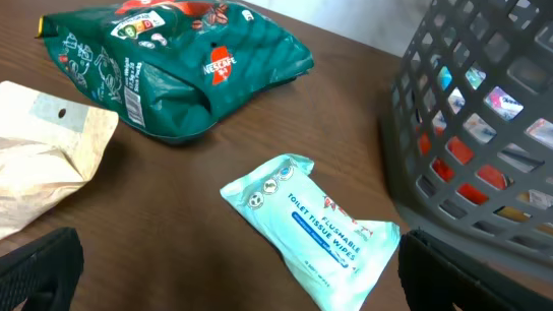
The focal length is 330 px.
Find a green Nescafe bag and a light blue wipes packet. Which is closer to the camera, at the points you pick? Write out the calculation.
Green Nescafe bag: pixel (170, 57), depth ≈ 27.5 cm
Light blue wipes packet: pixel (336, 249), depth ≈ 22.0 cm
Compare the depths: 22.0 < 27.5
Closer to the camera: light blue wipes packet
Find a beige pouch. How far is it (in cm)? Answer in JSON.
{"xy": [0, 170], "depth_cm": 19.2}
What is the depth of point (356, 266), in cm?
21.8
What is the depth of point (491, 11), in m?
0.231
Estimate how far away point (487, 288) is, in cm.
6.2
